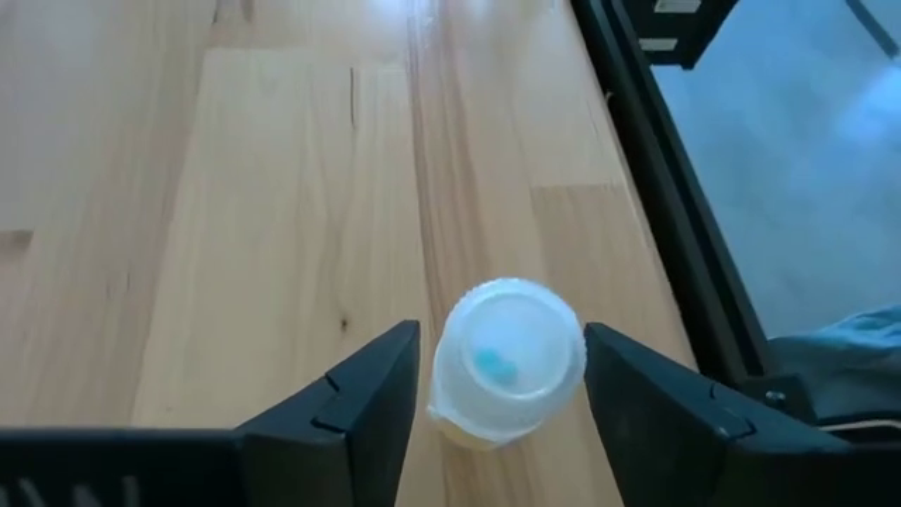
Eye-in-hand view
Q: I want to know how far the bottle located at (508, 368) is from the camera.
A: 3.8 inches
